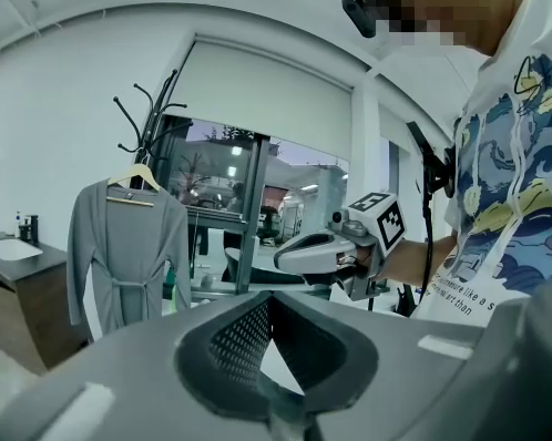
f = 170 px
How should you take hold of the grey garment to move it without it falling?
Lift it by its hanger

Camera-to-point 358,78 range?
45.1 in

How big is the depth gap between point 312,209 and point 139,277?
36.3 in

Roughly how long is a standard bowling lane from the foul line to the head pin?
It is about 18 metres, or 60 feet, long.

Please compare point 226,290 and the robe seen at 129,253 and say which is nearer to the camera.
the robe seen at 129,253

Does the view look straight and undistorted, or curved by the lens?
It looks curved, as if taken through a wide fisheye lens.

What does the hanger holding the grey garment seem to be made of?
It seems to be made of light-coloured wood.

